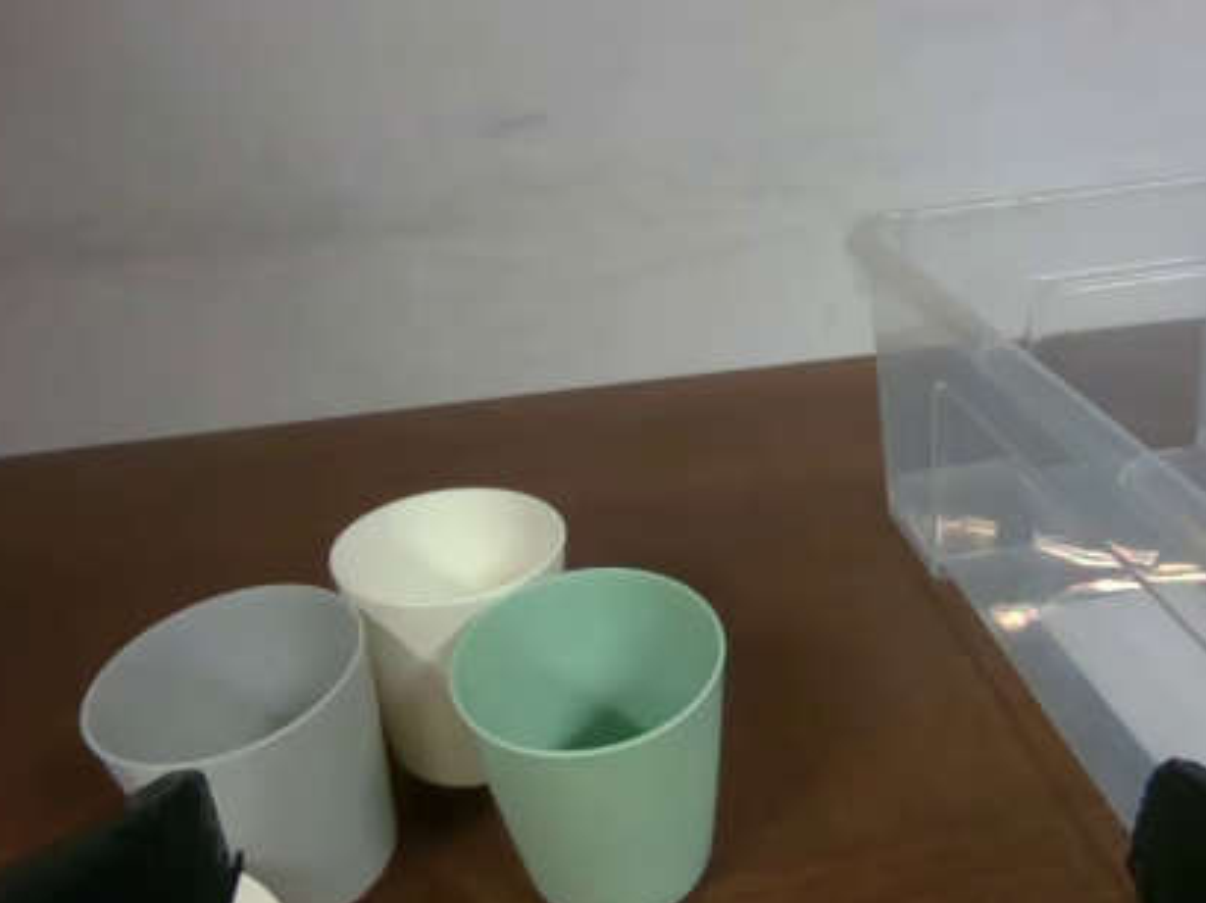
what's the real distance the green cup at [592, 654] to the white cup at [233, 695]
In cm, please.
~11.6 centimeters
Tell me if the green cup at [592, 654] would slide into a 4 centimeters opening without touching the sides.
No
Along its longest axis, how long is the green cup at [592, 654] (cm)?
~10.2 centimeters
